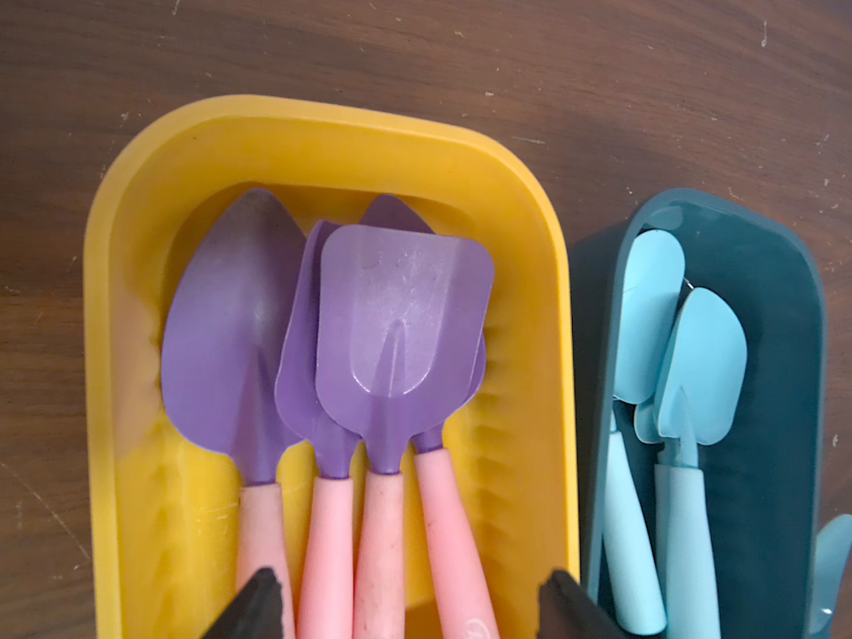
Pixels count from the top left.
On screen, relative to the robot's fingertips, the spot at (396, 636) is lower.
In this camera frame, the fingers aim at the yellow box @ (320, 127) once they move up.
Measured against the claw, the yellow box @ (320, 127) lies left.
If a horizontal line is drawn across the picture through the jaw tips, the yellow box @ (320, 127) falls above it.
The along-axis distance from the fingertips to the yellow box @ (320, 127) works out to 92 mm.
